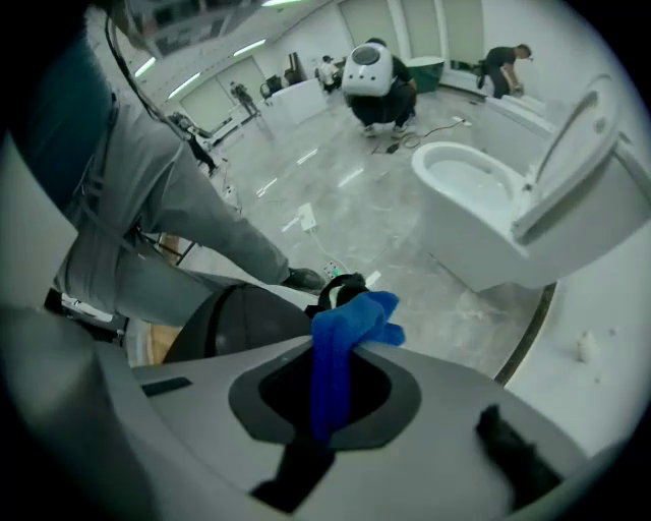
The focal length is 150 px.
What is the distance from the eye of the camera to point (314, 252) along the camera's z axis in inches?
48.42

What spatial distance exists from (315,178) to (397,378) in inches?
69.26

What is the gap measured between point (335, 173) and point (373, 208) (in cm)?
63.2

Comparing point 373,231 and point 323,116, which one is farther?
point 323,116

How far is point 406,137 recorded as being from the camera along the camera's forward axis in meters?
1.421

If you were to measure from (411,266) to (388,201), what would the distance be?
1.903 ft

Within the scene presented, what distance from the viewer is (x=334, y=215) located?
1.297m

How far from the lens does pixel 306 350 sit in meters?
0.077

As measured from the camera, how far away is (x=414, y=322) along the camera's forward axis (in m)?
0.825

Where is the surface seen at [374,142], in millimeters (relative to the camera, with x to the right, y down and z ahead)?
(557, -1381, 1517)

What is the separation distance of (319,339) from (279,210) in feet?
5.347

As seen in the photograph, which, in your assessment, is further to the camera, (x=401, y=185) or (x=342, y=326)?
(x=401, y=185)

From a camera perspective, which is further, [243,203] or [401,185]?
[243,203]

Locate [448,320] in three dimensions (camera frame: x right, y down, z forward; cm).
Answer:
(73.2, 37.0, 75.5)

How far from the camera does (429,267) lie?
90.4 cm

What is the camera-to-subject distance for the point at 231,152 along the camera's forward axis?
2.325 meters

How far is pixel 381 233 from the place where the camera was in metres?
1.109

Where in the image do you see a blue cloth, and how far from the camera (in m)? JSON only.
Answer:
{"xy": [344, 341], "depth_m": 0.082}

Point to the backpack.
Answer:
(235, 319)
